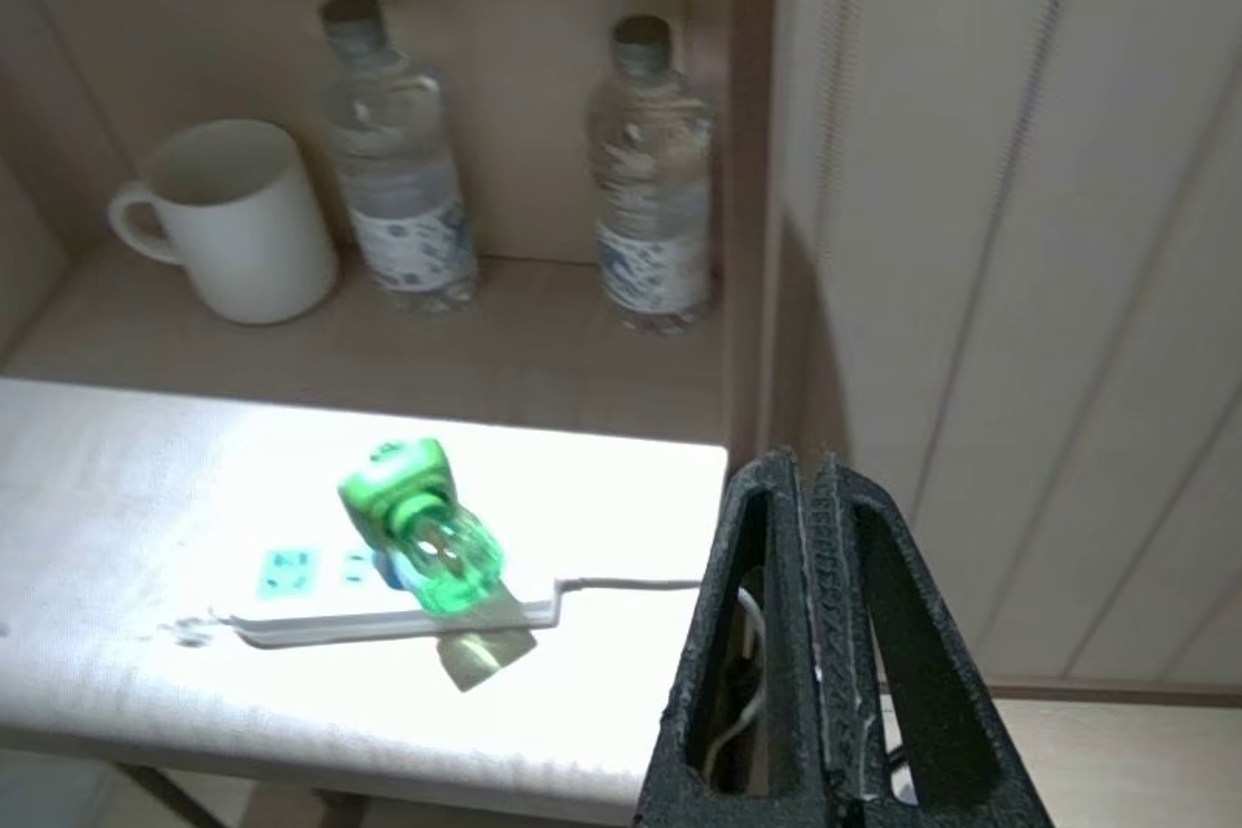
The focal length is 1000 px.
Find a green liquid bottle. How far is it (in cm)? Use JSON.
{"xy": [418, 526], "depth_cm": 46.8}
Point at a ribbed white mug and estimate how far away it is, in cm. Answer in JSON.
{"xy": [226, 186], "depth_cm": 65.6}
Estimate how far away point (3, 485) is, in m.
0.60
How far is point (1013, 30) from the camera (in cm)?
60.0
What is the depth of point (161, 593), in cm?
55.1
